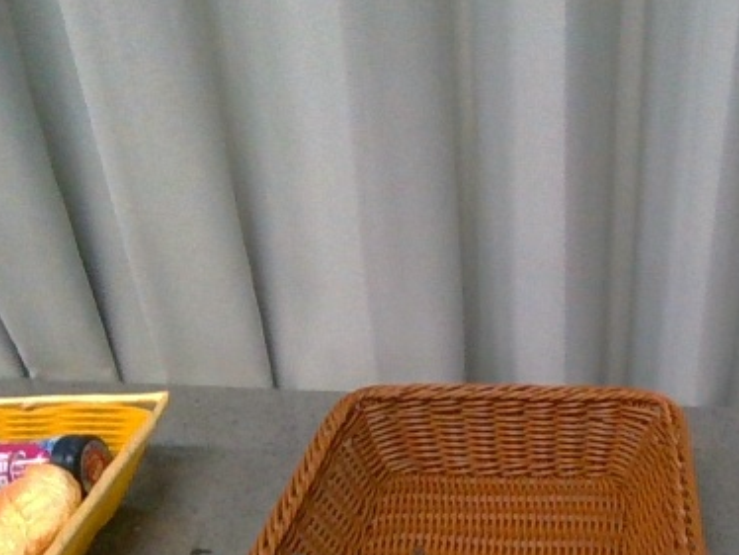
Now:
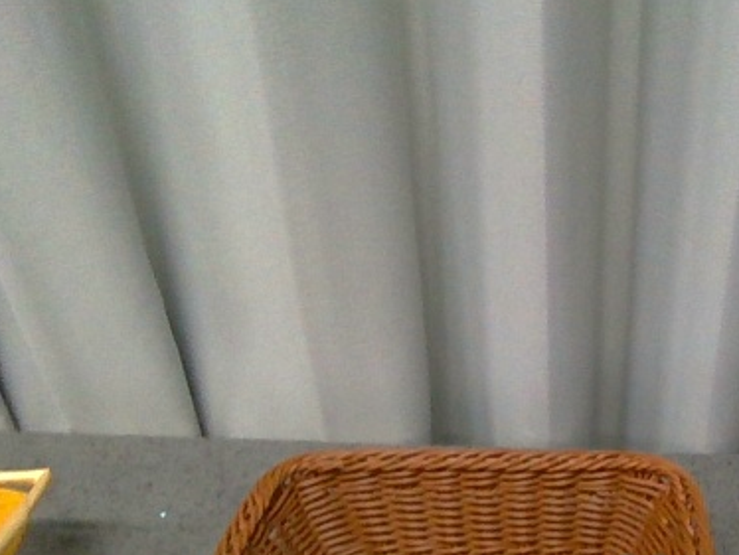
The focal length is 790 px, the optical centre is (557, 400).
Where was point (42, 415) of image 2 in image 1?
[144, 368]
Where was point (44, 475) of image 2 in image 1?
[164, 396]
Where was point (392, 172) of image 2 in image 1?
[443, 166]
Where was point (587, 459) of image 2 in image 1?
[595, 391]
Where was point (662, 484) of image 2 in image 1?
[655, 411]
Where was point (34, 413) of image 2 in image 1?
[137, 367]
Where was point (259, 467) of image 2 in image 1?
[326, 407]
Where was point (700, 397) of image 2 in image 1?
[690, 357]
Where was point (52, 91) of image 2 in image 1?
[182, 99]
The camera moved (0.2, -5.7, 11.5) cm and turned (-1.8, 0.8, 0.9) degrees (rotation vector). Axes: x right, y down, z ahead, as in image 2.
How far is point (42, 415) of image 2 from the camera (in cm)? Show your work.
Match in image 1: (144, 368)
Lens distortion: small
Corrected for the turn = (144, 368) rotated by (1.8, -0.8, -0.9) degrees = (129, 349)
Disparity in x = 129 - 42 = 87 px
Pixels from centre = 129 - 557 = -428 px
Depth = (focal length × move right - pixels from centre × move ahead) / disparity = (790 × 0.2 - (-428) × 11.5) / 87 = (158 - (-4922)) / 87 = 5080 / 87 = 58.4 cm
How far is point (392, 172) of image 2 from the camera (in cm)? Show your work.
Match in image 1: (443, 166)
Lens distortion: small
Corrected for the turn = (443, 166) rotated by (1.8, -0.8, -0.9) degrees = (427, 140)
Disparity in x = 427 - 392 = 35 px
Pixels from centre = 427 - 557 = -130 px
Depth = (focal length × move right - pixels from centre × move ahead) / disparity = (790 × 0.2 - (-130) × 11.5) / 35 = (158 - (-1495)) / 35 = 1653 / 35 = 47.2 cm
